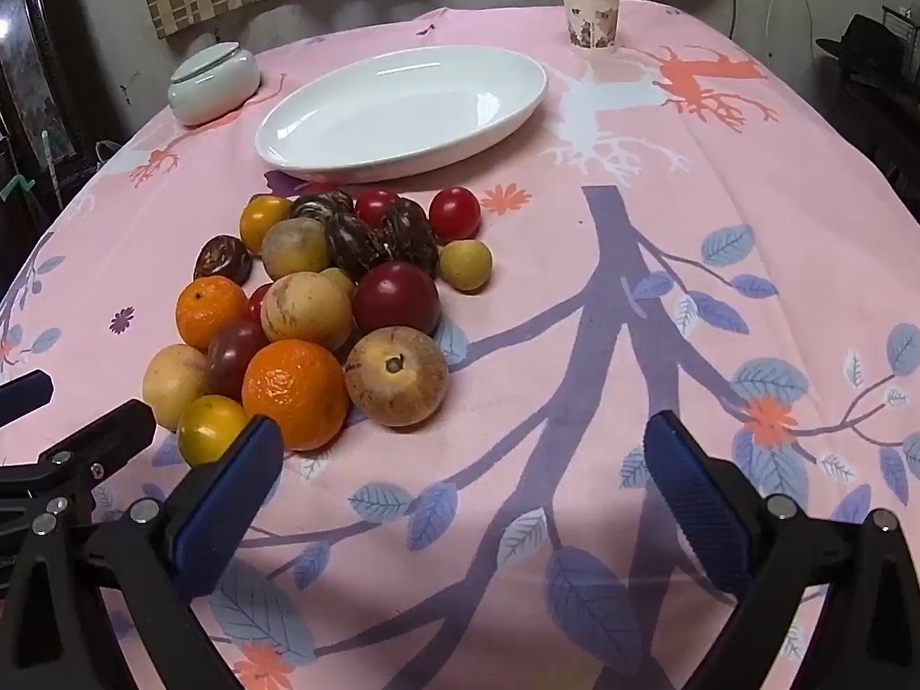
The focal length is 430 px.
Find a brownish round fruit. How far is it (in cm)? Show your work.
Position in the image: (394, 372)
Edges: (347, 385), (447, 368)
Size in the image = √((447 − 347)² + (385 − 368)²) = 101 px
Real size ≈ 4.1 cm
Depth = focal length × real size ÷ size in the image = 430 × 4.1 ÷ 101 = 17.5 cm
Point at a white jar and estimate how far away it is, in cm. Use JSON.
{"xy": [218, 76], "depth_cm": 44.7}
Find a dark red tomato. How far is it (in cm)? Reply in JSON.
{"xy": [454, 213], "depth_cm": 23.9}
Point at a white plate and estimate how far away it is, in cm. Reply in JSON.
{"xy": [410, 111], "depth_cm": 37.4}
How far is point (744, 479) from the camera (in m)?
0.072
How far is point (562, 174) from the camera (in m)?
0.283
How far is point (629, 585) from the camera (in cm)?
12.2
